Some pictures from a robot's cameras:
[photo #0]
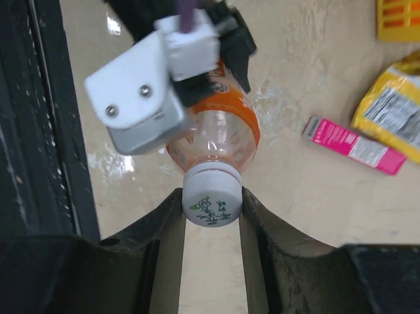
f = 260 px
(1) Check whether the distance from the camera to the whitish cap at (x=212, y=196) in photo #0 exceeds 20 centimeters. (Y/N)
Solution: N
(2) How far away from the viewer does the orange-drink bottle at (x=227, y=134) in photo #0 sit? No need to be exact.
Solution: 14 centimeters
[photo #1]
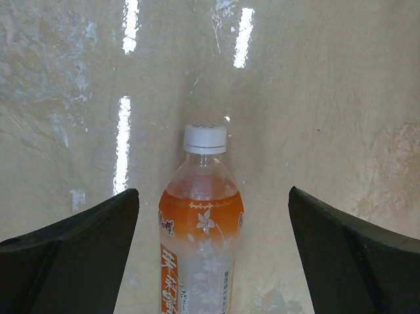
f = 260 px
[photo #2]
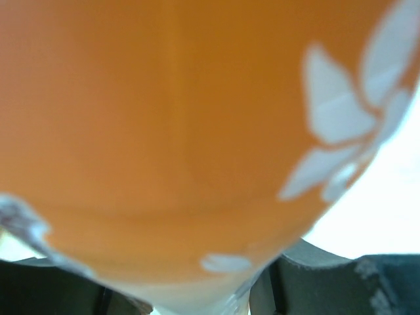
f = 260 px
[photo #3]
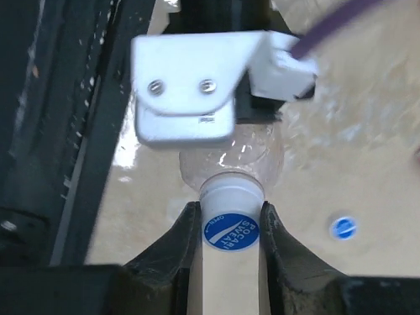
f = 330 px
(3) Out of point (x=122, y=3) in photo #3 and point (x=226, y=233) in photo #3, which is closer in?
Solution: point (x=226, y=233) in photo #3
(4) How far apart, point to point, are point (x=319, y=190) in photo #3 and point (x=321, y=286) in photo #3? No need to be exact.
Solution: 35 centimeters
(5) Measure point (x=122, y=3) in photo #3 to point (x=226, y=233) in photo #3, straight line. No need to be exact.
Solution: 29 centimeters
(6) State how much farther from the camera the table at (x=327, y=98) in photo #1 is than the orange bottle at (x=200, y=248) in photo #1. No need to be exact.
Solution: 4 centimeters
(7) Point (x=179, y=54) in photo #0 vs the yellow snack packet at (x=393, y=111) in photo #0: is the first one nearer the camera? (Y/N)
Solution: Y
